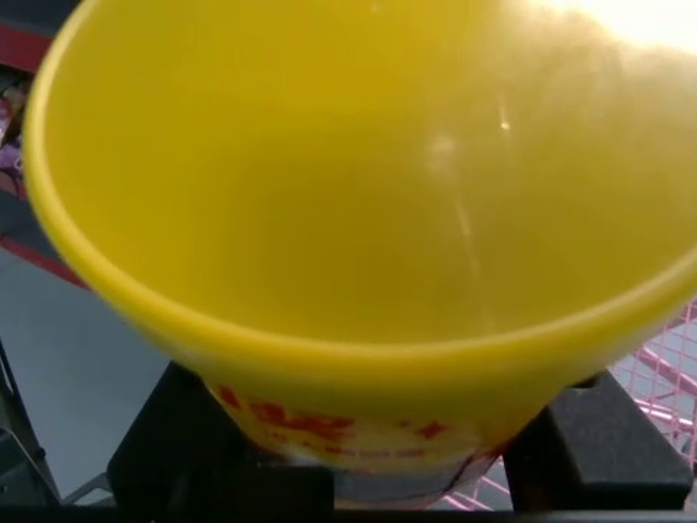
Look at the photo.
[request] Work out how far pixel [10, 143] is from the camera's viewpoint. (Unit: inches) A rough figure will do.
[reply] Around 39 inches.
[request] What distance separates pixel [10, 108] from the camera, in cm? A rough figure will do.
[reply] Around 103 centimeters.
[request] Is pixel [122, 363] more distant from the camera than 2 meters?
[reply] No.
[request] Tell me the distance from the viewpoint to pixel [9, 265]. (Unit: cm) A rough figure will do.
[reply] Around 144 centimeters.
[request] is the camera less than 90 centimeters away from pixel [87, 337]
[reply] No.
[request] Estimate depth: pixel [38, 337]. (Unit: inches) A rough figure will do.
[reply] Around 52 inches.
